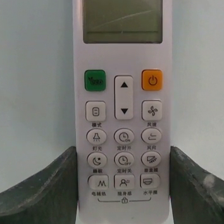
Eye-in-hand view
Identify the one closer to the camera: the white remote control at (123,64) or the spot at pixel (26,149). white remote control at (123,64)
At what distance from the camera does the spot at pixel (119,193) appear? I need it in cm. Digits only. 8.3
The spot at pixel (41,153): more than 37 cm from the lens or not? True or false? false
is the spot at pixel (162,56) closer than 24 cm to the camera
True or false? true
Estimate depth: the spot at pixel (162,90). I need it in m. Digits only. 0.119
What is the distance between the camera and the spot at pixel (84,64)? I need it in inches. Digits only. 4.6
